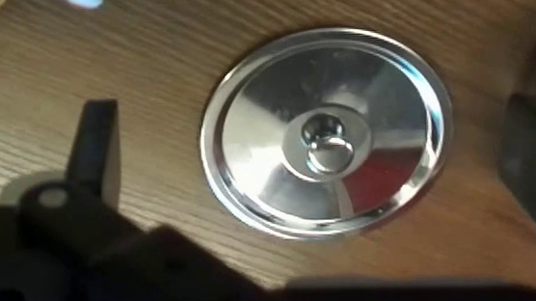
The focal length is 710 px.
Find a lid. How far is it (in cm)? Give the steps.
Pixel: (325, 132)
Edges: (201, 155), (450, 109)
Span in the image = √((450 − 201)² + (155 − 109)²) = 253 px
True span ≈ 10.0 cm
Distance from the camera = focal length × true span / span in the image = 710 × 10.0 / 253 = 28.1 cm
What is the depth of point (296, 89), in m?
0.275
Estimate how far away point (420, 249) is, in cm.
31.0
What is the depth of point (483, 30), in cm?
26.5
